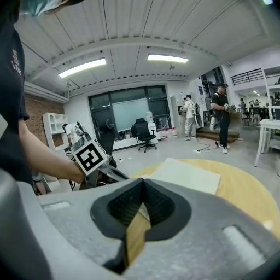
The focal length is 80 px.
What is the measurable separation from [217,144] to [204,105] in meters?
3.14

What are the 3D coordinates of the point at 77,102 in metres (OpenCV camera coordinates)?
(-2.736, -1.626, 2.959)

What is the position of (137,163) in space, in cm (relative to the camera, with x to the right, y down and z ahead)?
(-6.6, 61.7, 215.0)

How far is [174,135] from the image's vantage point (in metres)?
3.27

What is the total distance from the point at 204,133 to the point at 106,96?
4.61m

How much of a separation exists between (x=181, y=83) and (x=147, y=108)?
2175mm

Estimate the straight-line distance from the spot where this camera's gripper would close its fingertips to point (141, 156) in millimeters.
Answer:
2434

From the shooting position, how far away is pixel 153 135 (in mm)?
2892

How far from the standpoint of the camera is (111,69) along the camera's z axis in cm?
224.8

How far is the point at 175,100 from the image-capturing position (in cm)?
306.4

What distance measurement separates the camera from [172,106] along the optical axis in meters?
3.39

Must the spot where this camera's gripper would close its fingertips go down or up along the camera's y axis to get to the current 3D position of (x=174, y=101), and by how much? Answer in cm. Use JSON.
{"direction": "up", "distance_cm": 171.3}

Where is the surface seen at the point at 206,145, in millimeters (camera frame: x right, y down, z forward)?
(2047, 172, 2138)

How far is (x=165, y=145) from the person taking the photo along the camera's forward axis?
2911 millimetres

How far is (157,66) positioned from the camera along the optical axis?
2.45m

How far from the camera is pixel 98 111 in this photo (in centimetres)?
348.4

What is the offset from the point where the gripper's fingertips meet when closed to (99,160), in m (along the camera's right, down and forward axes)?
(-0.097, 0.001, 0.084)

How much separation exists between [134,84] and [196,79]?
3579 mm

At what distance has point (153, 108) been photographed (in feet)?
12.24

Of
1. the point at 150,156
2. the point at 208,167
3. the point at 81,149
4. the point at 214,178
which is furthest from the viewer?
the point at 150,156

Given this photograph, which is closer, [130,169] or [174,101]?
[130,169]

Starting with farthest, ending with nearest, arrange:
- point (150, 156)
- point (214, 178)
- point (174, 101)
point (174, 101) → point (150, 156) → point (214, 178)

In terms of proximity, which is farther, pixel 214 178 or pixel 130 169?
pixel 130 169

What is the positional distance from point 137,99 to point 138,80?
2.743 ft

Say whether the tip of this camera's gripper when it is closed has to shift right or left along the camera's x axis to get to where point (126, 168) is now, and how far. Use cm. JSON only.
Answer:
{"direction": "left", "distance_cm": 34.9}

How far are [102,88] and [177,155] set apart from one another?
12.337 feet
